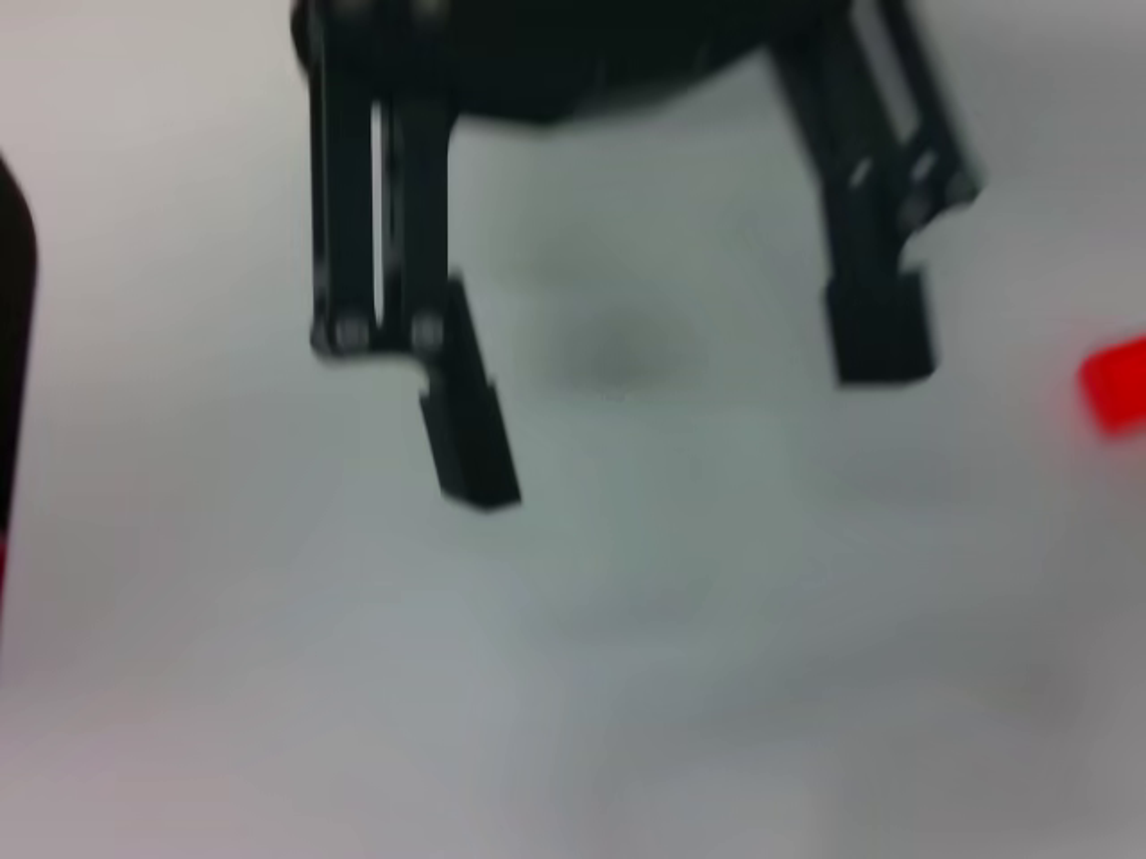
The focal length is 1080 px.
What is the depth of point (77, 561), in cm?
23.6
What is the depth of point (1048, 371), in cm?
23.9
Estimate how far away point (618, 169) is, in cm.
25.7
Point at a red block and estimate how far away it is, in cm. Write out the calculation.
Position in the image: (1114, 380)
Opposite edges: (1111, 344), (1111, 437)
Apparent span = 437 − 344 = 93 px
Actual span ≈ 2.0 cm
Distance from the camera = focal length × actual span ÷ apparent span = 1080 × 2.0 ÷ 93 = 23.2 cm
